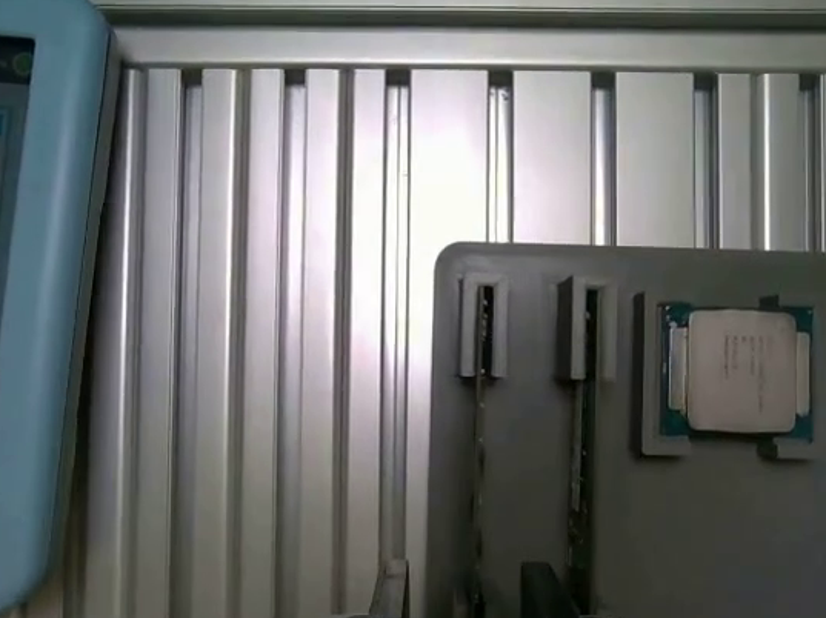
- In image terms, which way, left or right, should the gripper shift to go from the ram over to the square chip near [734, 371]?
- Right.
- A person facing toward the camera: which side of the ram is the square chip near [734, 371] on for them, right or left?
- Left.
